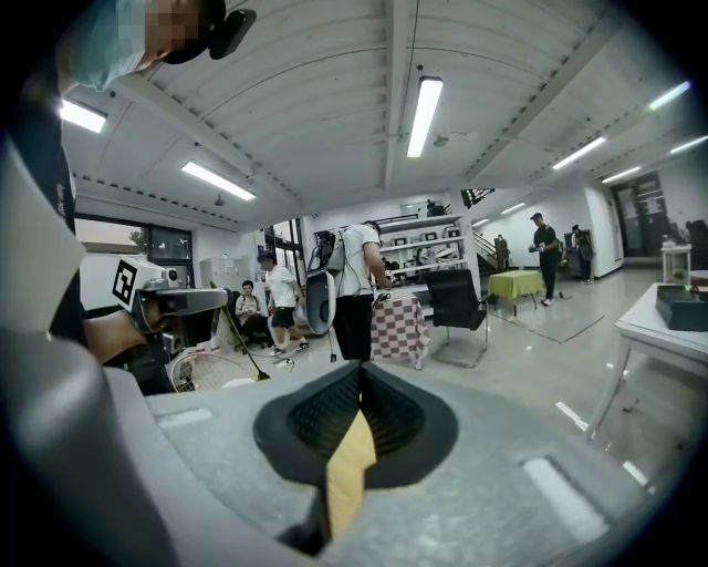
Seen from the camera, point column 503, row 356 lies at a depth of 1.38 metres.
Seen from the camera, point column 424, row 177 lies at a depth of 3.30 metres.
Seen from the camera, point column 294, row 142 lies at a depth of 1.84 metres.
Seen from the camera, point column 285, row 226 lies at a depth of 5.37 metres.
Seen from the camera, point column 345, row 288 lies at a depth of 1.28 metres.
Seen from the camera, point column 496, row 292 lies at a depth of 2.51 metres.
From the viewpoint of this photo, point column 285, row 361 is 2.26 metres away.
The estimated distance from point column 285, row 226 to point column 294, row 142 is 3.88 metres.
